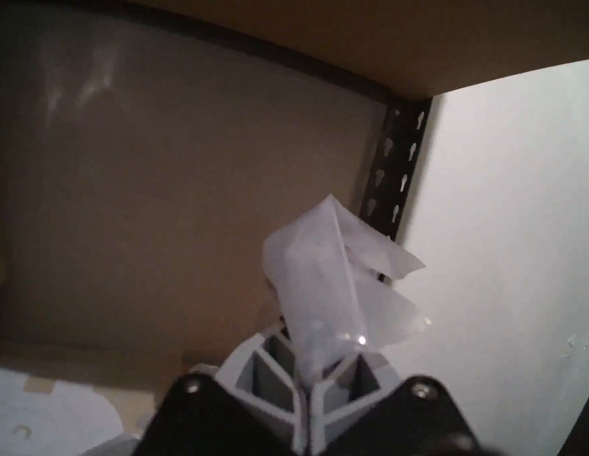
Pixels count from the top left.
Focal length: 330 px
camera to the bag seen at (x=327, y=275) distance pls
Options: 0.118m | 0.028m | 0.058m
0.118m
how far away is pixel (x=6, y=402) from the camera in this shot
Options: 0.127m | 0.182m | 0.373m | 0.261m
0.182m
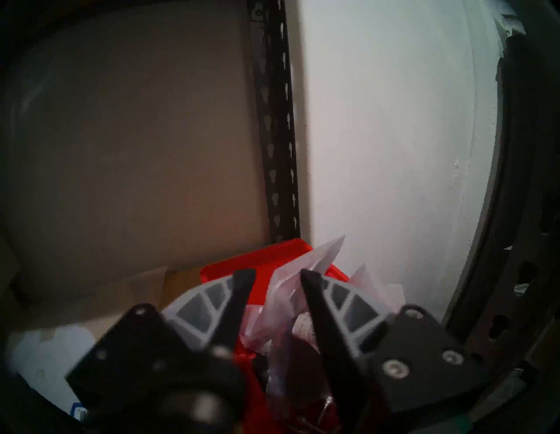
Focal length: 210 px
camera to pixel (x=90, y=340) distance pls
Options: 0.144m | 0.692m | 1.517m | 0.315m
0.144m
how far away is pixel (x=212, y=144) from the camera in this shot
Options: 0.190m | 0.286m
0.286m
